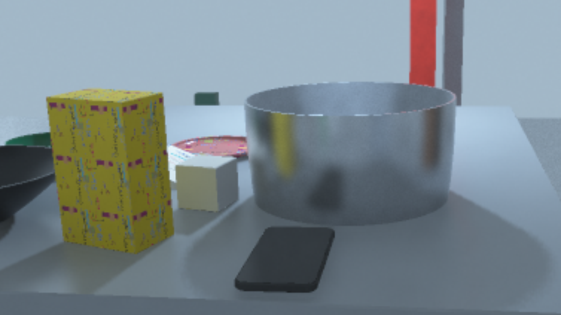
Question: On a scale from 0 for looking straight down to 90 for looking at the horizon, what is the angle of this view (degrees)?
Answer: around 76 deg

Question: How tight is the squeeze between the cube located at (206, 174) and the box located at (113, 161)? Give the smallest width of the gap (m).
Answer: around 0.077m

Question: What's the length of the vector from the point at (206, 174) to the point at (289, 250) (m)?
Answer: around 0.185m

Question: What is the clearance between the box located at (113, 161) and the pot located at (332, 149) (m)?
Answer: around 0.108m

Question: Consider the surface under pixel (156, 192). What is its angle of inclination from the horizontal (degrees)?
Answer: around 90 deg

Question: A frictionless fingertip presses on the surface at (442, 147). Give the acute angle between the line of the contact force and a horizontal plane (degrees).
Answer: around 3 deg

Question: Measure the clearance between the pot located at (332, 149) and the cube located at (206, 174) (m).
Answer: around 0.013m

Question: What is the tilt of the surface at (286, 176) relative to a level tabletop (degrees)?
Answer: around 86 deg

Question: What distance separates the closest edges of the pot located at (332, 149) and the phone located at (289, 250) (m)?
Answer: around 0.028m

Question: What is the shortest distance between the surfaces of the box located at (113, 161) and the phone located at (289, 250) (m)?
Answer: around 0.096m

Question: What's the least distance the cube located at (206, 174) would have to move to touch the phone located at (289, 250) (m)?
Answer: around 0.100m

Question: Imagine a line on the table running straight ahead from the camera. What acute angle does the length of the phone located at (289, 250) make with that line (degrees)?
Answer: around 11 deg

